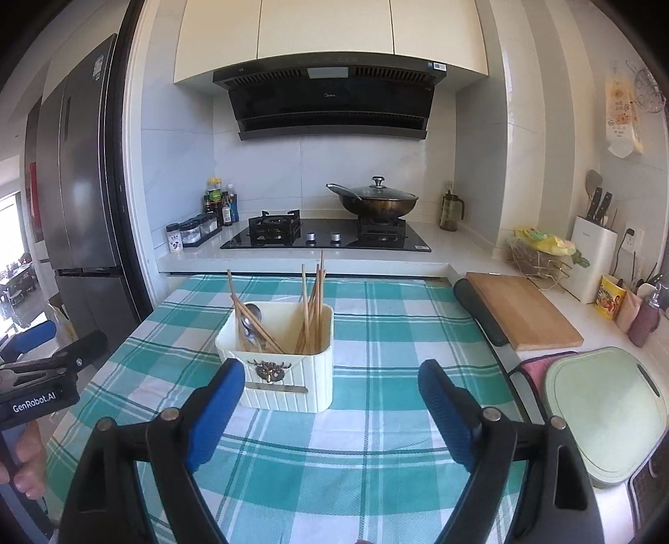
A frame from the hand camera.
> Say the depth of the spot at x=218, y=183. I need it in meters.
1.153 m
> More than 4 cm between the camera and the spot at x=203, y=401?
Yes
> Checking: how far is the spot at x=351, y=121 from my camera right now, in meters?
0.972 m
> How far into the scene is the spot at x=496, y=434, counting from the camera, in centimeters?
6.2 cm
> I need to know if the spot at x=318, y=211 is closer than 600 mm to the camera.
No
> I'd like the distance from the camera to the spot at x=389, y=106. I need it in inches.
34.8 in
